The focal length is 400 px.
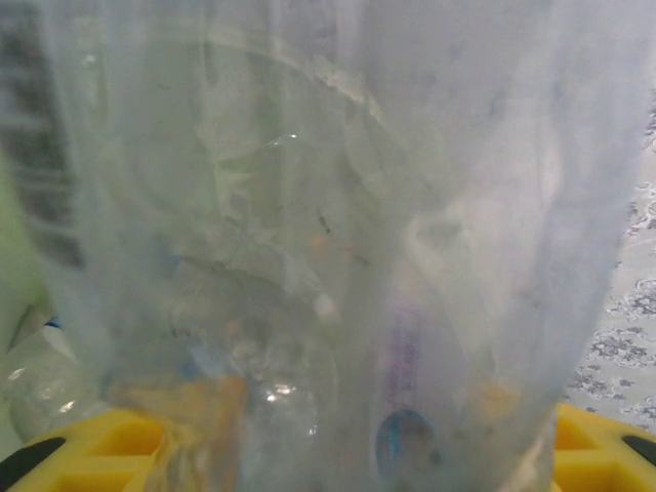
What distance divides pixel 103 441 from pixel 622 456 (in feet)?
0.259

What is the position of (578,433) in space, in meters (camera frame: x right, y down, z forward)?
(0.040, 0.030, 0.064)

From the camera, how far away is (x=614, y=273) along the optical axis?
0.361m

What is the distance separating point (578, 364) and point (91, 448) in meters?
0.530

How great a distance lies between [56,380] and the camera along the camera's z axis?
320mm

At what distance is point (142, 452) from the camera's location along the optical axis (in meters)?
0.072

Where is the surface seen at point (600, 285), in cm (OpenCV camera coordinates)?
(25.5, 3.7, 38.0)

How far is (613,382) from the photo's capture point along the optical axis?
0.457 meters

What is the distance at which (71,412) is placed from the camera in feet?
1.046

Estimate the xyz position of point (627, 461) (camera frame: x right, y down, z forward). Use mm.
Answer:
(41, 30, 56)

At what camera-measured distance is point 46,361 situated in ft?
1.051

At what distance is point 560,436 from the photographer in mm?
68

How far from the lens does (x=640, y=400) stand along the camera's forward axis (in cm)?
45.6

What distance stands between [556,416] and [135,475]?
0.226 ft

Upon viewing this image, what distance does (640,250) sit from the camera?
0.332 metres
